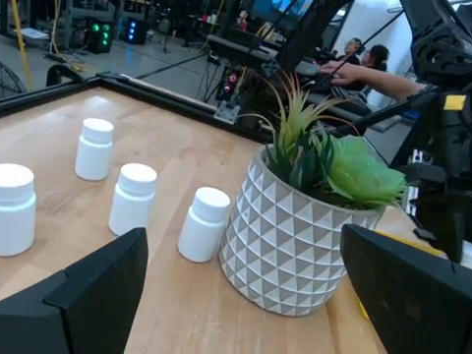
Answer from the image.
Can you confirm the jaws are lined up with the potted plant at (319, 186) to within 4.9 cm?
Nope.
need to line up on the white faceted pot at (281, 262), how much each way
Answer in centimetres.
Right 4.9 cm, down 10.6 cm.
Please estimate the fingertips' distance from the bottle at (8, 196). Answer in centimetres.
21.2 cm.
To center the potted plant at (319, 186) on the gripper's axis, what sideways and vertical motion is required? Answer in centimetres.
Right 7.6 cm, down 3.8 cm.
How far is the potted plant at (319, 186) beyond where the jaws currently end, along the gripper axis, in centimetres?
14.6 cm.
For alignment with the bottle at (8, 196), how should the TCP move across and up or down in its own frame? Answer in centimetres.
Left 16.7 cm, down 3.8 cm.
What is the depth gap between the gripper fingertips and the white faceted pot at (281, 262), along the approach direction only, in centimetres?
14.0 cm.
